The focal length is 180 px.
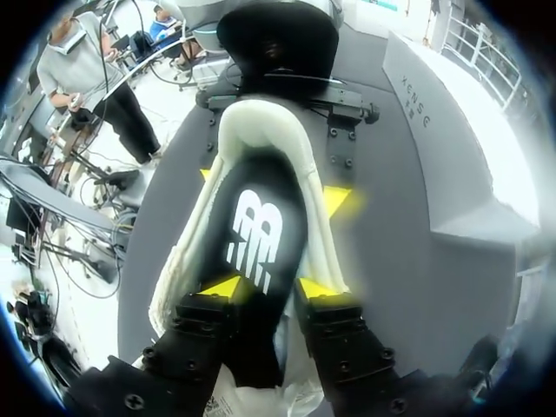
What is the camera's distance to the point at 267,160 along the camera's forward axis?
0.339ft

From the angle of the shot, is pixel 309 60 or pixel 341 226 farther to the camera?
pixel 341 226

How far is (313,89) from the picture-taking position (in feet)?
0.348

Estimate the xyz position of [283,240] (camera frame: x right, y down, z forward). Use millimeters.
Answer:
(7, 18, 107)

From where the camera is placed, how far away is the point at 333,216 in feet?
0.568

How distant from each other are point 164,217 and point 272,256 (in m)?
0.163

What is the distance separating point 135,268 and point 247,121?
22.9cm

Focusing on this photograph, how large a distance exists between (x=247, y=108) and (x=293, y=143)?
26 millimetres

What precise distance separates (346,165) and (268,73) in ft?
0.293

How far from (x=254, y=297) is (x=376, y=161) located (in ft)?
0.636

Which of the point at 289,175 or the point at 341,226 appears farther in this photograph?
the point at 341,226

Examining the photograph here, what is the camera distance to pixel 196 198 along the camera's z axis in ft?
0.658

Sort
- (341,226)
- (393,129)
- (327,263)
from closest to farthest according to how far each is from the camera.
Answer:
(327,263) < (341,226) < (393,129)

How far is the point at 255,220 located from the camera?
0.350ft

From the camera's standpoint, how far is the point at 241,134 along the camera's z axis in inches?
3.36

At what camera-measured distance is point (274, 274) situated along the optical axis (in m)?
0.107

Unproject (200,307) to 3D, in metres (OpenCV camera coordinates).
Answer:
(-0.034, 0.046, 0.073)

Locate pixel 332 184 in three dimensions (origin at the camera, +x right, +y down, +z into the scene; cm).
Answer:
(4.1, -1.7, 12.0)

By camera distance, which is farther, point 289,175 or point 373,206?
point 373,206

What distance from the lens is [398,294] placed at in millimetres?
136

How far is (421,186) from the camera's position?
0.168 meters

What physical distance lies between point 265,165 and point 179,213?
0.145 metres

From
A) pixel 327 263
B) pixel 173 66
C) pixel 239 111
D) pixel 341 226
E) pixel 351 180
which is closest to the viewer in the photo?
pixel 239 111
